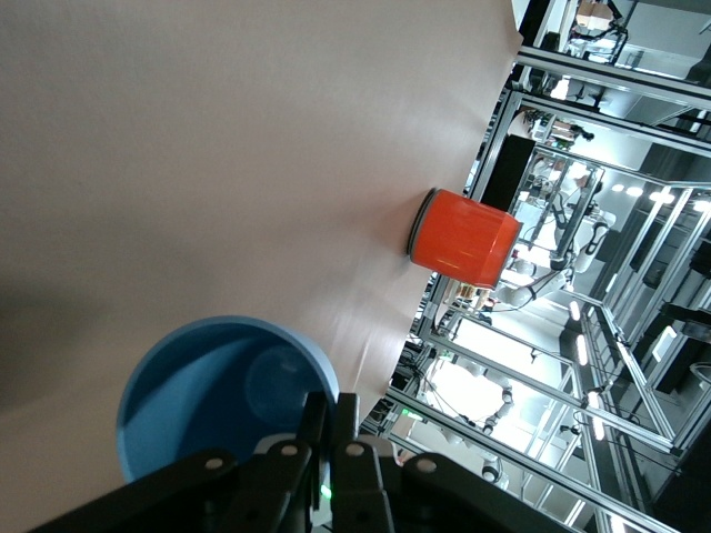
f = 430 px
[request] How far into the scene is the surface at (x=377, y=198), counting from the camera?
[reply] Around 64.4 cm.
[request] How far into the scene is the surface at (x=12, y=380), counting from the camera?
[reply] Around 22.3 cm.
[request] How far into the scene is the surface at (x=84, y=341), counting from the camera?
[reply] Around 25.6 cm.
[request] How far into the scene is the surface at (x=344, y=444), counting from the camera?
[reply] Around 12.1 cm.
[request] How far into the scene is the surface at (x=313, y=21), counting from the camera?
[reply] Around 33.8 cm.
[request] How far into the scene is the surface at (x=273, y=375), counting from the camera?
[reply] Around 24.8 cm.
